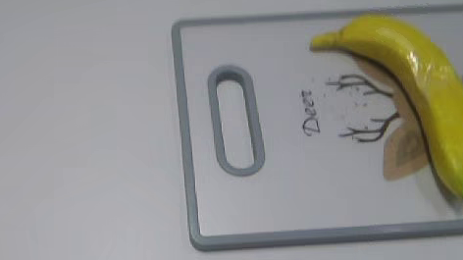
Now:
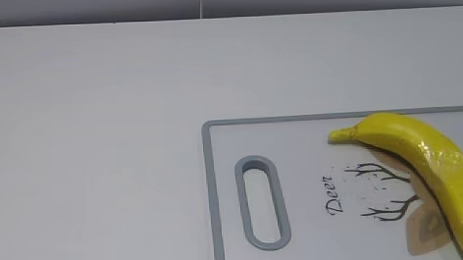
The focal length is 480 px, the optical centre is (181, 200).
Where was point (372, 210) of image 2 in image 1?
[350, 130]
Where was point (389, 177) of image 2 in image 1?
[372, 91]
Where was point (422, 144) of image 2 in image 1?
[410, 55]
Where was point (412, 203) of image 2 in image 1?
[393, 122]
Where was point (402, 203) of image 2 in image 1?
[382, 122]
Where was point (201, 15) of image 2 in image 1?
out of view
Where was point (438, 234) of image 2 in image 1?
[416, 157]
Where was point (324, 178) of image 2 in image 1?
[303, 92]
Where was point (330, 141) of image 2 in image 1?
[312, 48]
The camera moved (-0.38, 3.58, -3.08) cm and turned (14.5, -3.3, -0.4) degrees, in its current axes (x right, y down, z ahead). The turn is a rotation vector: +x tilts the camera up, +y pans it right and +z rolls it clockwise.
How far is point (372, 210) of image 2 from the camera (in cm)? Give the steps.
In image 1: (350, 130)
Lens distortion: small
Without the rotation = (350, 130) rotated by (-14.5, 3.3, 0.4) degrees = (381, 253)
Disparity in y = 253 − 210 = 43 px
Pixels from centre = 253 − 200 = 53 px
Depth = (focal length × move down − pixels from centre × move ahead) / disparity = (480 × 3.58 − 53 × (-3.08)) / 43 = (1718.4 − (-163.24)) / 43 = 1881.64 / 43 = 43.8 cm
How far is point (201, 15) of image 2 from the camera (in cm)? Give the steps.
In image 1: out of view, so can't triangulate
Depth ≈ 69.1 cm
